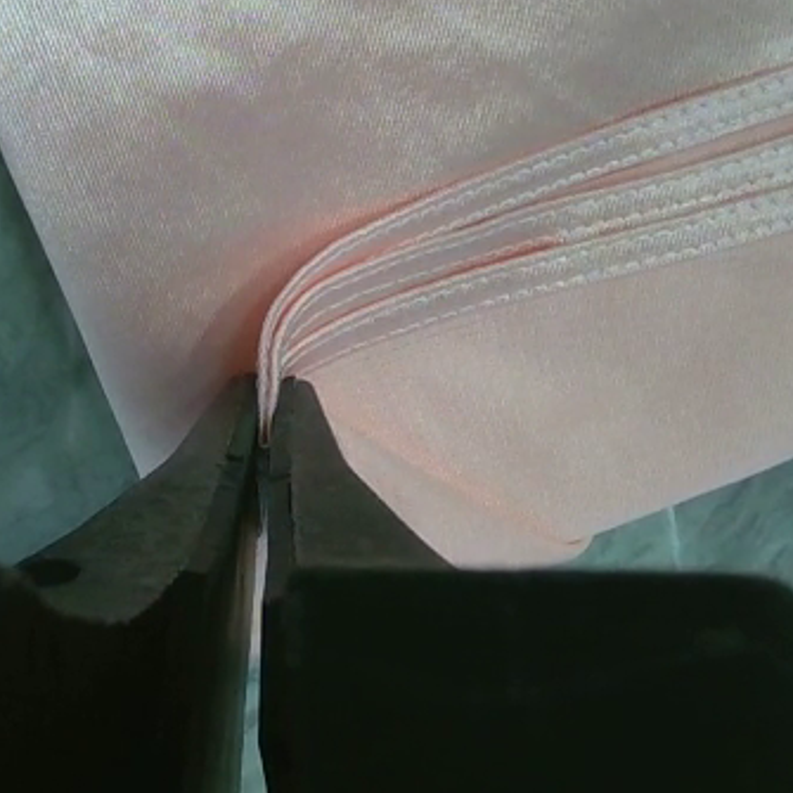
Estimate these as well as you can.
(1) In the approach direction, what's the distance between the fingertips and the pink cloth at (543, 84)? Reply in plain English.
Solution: Projected onto the approach axis, the distance from the fingertips to the pink cloth at (543, 84) comes to 3.9 cm.
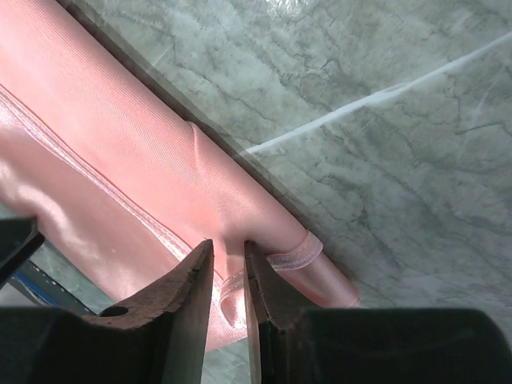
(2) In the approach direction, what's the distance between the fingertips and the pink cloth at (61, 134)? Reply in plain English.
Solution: Projected onto the approach axis, the distance from the fingertips to the pink cloth at (61, 134) comes to 4.8 cm.
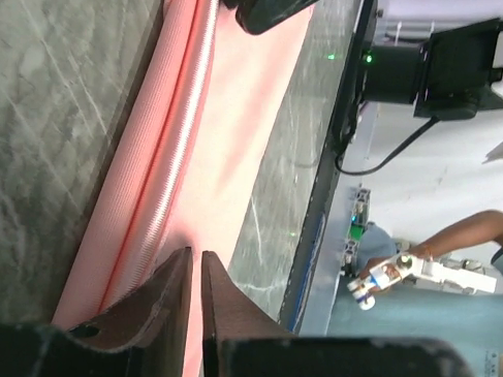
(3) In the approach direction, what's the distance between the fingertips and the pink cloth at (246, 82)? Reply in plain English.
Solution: Projected onto the approach axis, the distance from the fingertips to the pink cloth at (246, 82) comes to 6.7 cm.
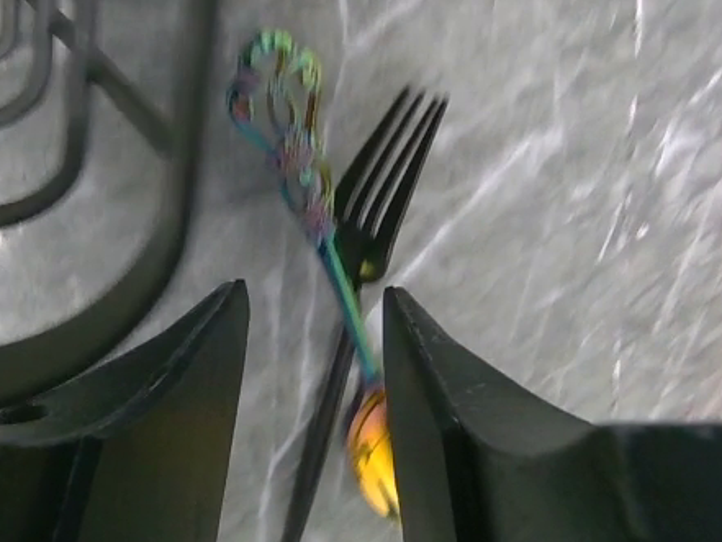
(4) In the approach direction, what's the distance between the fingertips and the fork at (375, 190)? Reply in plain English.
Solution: Projected onto the approach axis, the distance from the fingertips to the fork at (375, 190) comes to 5.5 cm.
